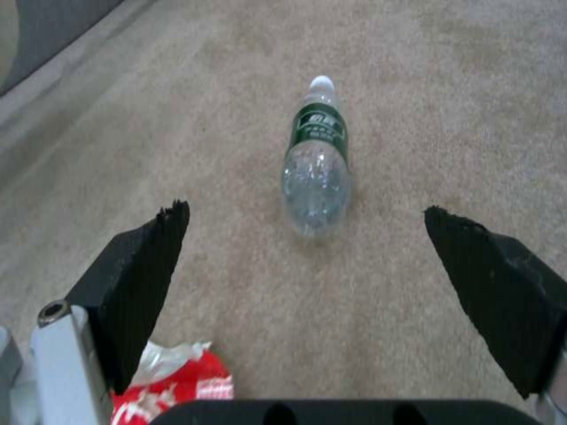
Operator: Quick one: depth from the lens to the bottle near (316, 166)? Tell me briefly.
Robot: Estimated at 8 inches.
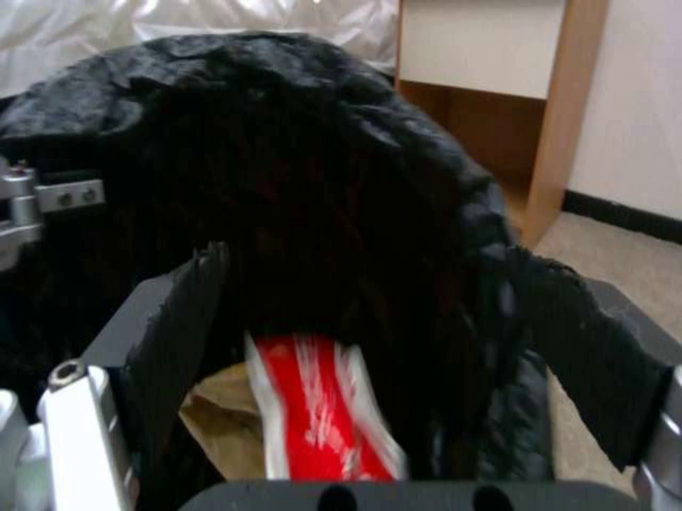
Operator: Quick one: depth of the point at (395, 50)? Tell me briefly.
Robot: Estimated at 37 inches.
